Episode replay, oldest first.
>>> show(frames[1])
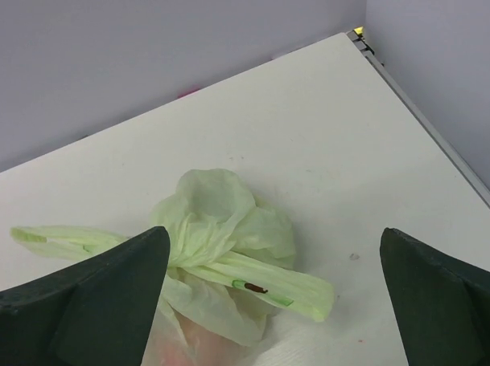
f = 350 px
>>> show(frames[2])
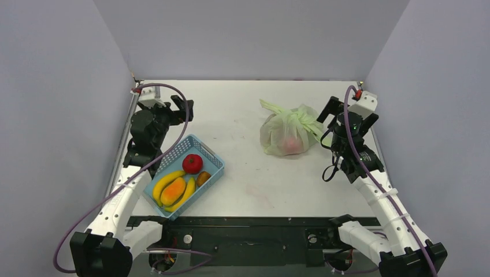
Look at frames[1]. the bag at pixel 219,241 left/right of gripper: left
